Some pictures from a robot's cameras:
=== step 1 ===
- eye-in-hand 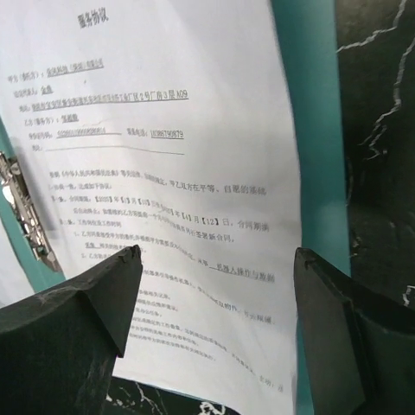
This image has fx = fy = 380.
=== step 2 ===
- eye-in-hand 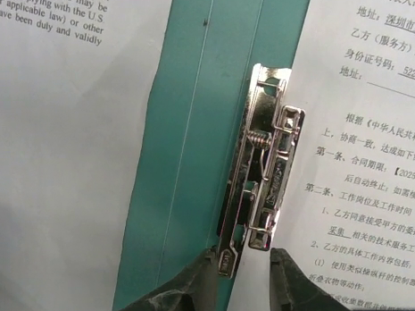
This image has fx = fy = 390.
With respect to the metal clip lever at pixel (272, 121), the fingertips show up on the left side of the frame.
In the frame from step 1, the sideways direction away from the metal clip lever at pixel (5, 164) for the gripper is right.
